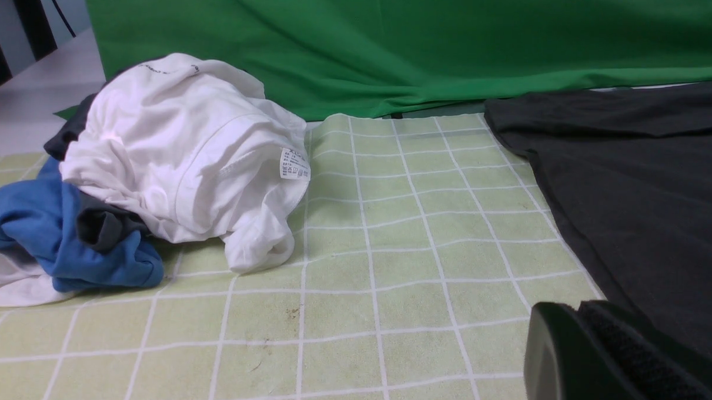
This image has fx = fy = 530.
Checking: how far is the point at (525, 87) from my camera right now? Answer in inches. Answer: 24.4 in or so.
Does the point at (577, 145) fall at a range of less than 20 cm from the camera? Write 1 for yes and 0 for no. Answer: 0
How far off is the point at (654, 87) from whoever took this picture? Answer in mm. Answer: 623 mm from the camera.
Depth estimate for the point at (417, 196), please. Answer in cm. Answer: Its depth is about 45.9 cm.
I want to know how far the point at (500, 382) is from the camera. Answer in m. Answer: The depth is 0.292 m.
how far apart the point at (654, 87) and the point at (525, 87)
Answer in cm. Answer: Around 15.3 cm, point to point.
